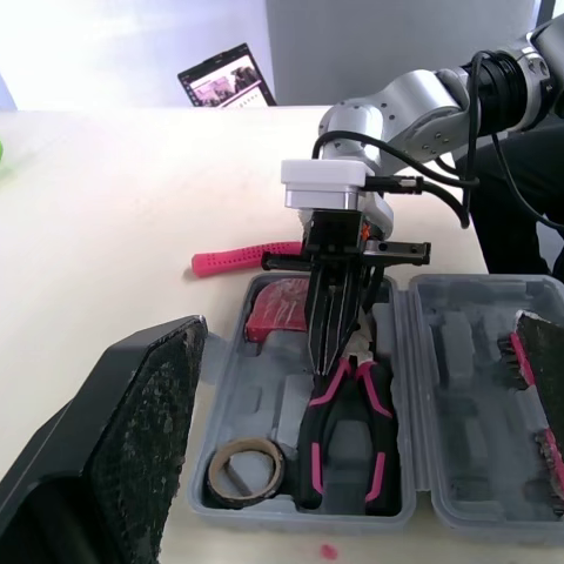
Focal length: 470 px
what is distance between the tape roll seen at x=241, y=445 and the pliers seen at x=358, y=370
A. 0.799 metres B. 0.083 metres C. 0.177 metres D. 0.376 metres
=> B.
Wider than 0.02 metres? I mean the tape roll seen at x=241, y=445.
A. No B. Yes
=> B.
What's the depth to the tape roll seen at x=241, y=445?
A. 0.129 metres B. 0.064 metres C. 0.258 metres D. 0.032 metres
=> C.
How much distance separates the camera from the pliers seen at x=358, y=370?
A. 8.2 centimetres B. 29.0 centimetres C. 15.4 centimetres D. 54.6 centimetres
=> B.
